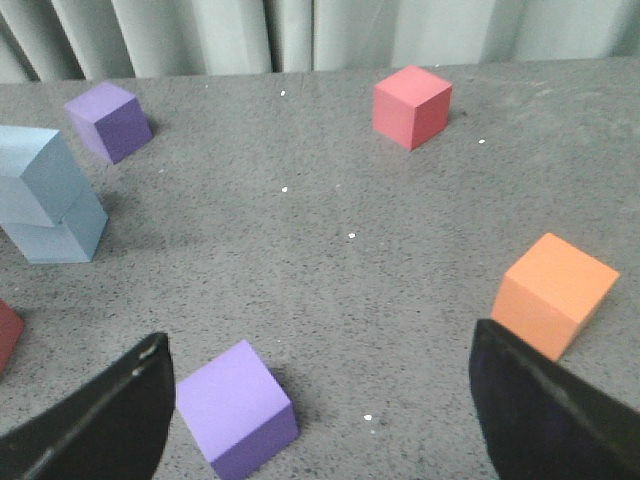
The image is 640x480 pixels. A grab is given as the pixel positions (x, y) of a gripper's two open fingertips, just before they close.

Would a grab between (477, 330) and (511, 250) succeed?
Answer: No

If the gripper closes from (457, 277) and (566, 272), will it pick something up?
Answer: No

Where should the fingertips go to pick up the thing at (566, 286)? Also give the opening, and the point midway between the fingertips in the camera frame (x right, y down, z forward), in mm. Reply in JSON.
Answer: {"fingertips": [[490, 297], [610, 300]], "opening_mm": 90, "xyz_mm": [183, 55, 389]}

